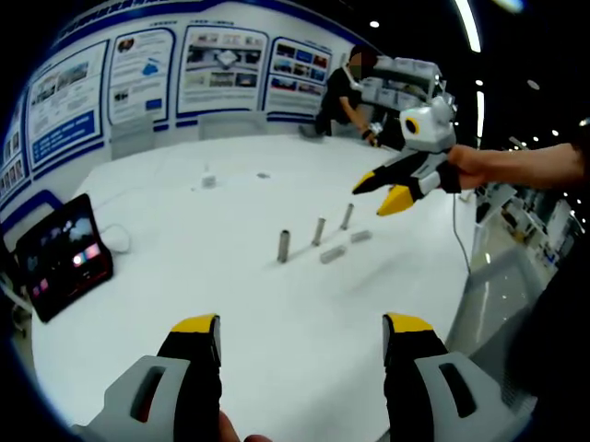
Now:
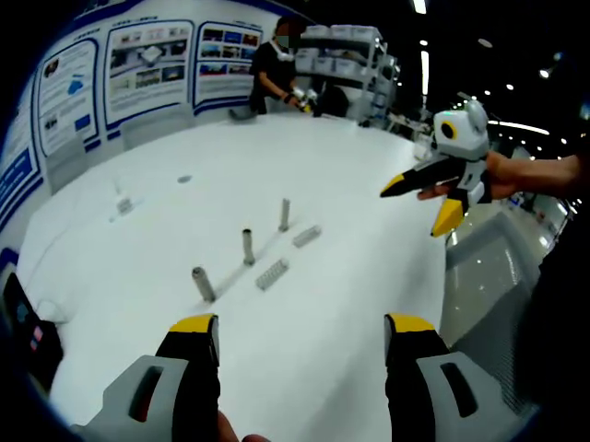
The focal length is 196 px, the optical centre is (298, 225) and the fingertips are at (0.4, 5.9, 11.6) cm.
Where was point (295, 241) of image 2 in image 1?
[352, 237]
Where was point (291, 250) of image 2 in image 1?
[348, 243]
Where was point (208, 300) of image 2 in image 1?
[280, 261]
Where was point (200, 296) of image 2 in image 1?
[275, 256]
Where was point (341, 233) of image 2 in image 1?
[388, 241]
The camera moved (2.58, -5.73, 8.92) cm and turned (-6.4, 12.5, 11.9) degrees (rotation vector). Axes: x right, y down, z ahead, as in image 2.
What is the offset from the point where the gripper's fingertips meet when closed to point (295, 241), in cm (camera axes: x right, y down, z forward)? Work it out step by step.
In image 1: (352, 237)
Lens distortion: small
Corrected for the turn = (352, 237) rotated by (6.4, -12.5, -11.9) degrees = (307, 208)
Parallax in y = 208 − 241 = -33 px
Pixels from centre = 208 − 225 = -17 px
Depth = (focal length × move down − pixels from centre × move ahead) ÷ parallax = (196 × (-5.73) − (-17) × 8.92) ÷ (-33) = (-1123.08 − (-151.64)) ÷ (-33) = -971.44 ÷ (-33) = 29.4 cm
Right of the camera = (x − centre x) × depth ÷ focal length = (295 − 298) × 29.4 ÷ 196 = -0.4 cm
Down from the camera = (y − centre y) × depth ÷ focal length = (241 − 225) × 29.4 ÷ 196 = 2.4 cm
Offset = (right, down, depth) − fingertips = (-0.4, 2.4, 29.4) − (0.4, 5.9, 11.6) = (-0.8, -3.5, 17.8) cm
If I closed now, would that point be between the fingertips? no
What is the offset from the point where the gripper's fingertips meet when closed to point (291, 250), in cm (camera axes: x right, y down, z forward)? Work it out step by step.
In image 1: (348, 243)
Lens distortion: small
Corrected for the turn = (348, 243) rotated by (6.4, -12.5, -11.9) degrees = (305, 215)
Parallax in y = 215 − 250 = -35 px
Pixels from centre = 215 − 225 = -10 px
Depth = (focal length × move down − pixels from centre × move ahead) ÷ parallax = (196 × (-5.73) − (-10) × 8.92) ÷ (-35) = (-1123.08 − (-89.2)) ÷ (-35) = -1033.88 ÷ (-35) = 29.5 cm
Right of the camera = (x − centre x) × depth ÷ focal length = (291 − 298) × 29.5 ÷ 196 = -1.1 cm
Down from the camera = (y − centre y) × depth ÷ focal length = (250 − 225) × 29.5 ÷ 196 = 3.8 cm
Offset = (right, down, depth) − fingertips = (-1.1, 3.8, 29.5) − (0.4, 5.9, 11.6) = (-1.5, -2.1, 17.9) cm
If I closed now, would that point be between the fingertips? no
